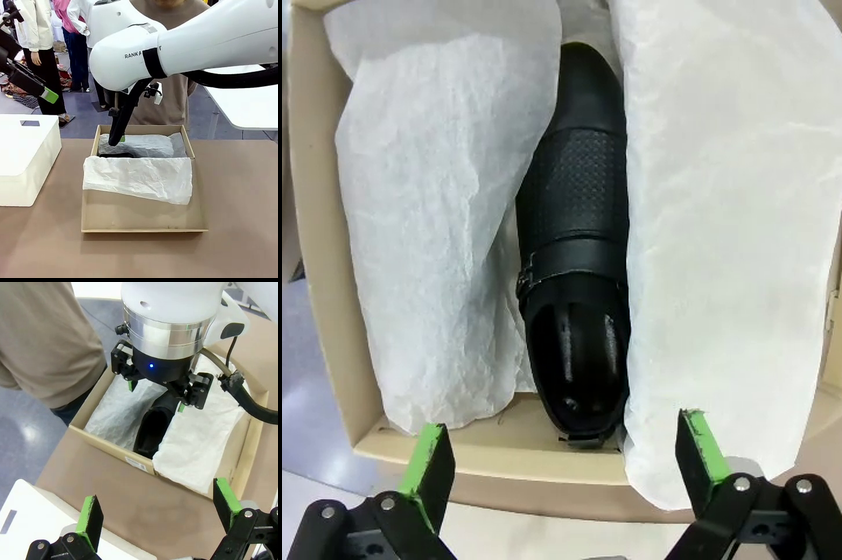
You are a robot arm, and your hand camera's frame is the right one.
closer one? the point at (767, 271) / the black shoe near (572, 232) The point at (767, 271) is closest.
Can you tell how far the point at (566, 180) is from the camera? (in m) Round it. 0.21 meters.
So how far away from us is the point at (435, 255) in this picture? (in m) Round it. 0.24 meters.
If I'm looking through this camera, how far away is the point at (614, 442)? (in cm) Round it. 25 centimeters, roughly.
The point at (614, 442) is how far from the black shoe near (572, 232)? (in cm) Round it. Estimated: 13 centimeters.
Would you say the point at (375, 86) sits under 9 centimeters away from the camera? No
